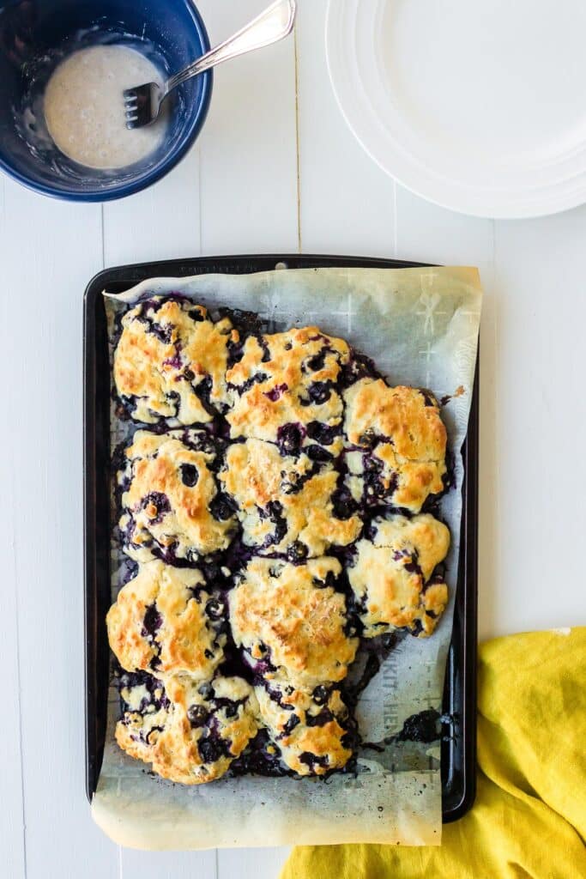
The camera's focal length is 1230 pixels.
> So how far away from us is the dark metal baking pan in this picture, in metres? Return JSON.
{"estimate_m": 0.779}
> So how far away from us is the parchment paper in this picture, in metres? Return JSON.
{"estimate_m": 0.778}
> Please, the length of the parchment paper, in metres? Return JSON.
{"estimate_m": 0.369}
> Before I do anything, I need to know how wide the parchment paper is. (Unit: metres) Return JSON.
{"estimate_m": 0.218}
